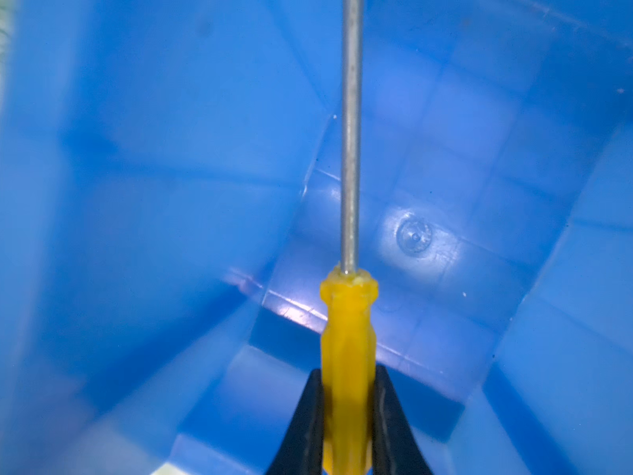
Seen from the camera, the surface at (534, 339) lies at a depth of one hundred twenty-one millimetres.
The range from the camera to the surface at (557, 62) is one hundred thirteen millimetres.
In this image, the depth of the surface at (605, 281) is roughly ninety-nine millimetres.
The real-world distance between the surface at (590, 299) and the surface at (534, 339) is approximately twenty-nine millimetres.
